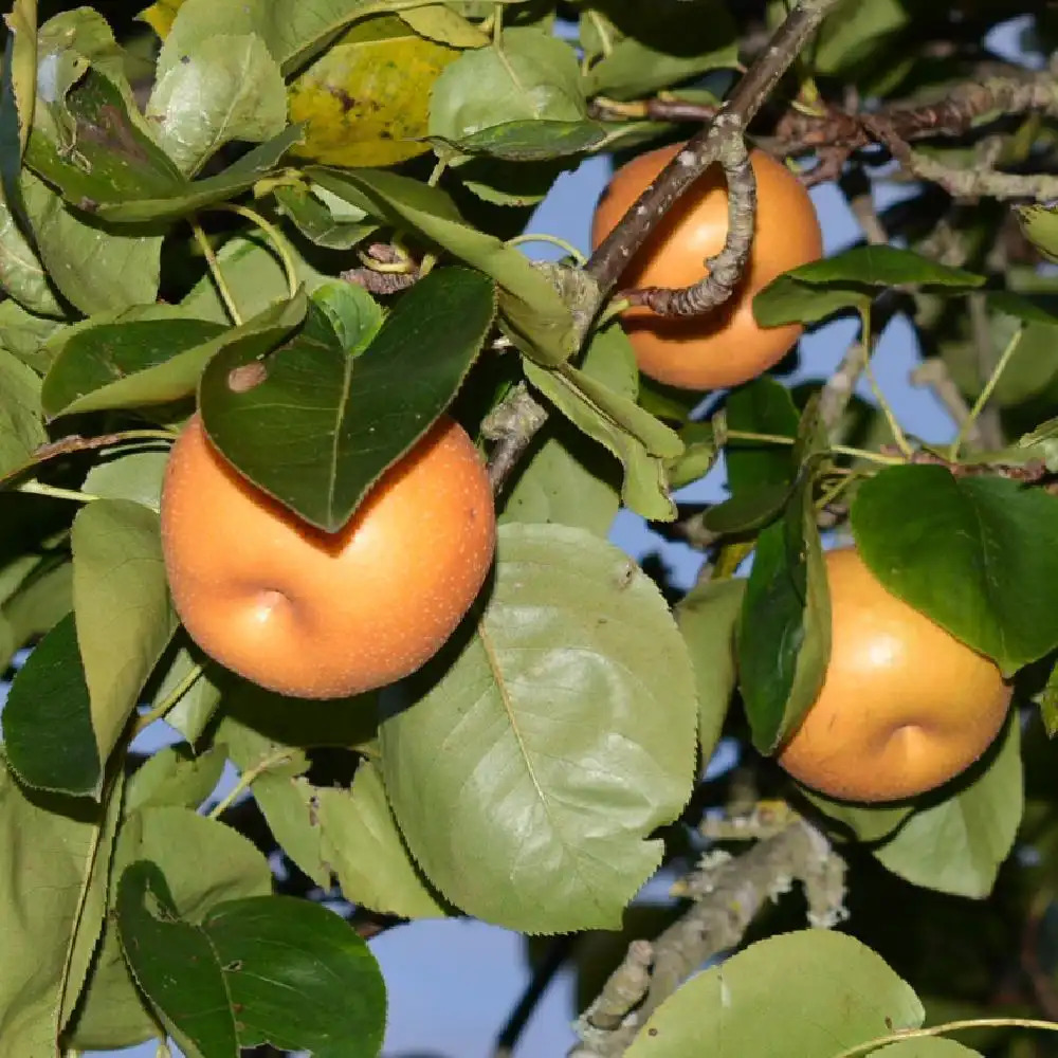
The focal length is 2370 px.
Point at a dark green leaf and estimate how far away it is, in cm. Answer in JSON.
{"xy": [348, 397], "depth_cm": 48.8}
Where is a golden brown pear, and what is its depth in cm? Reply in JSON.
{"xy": [321, 575], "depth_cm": 51.0}
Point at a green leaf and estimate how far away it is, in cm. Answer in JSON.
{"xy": [546, 737], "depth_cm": 58.9}
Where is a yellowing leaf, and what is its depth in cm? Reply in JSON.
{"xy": [368, 96], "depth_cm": 60.8}
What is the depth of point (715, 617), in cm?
65.1
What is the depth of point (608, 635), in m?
0.59
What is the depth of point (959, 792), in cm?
69.7
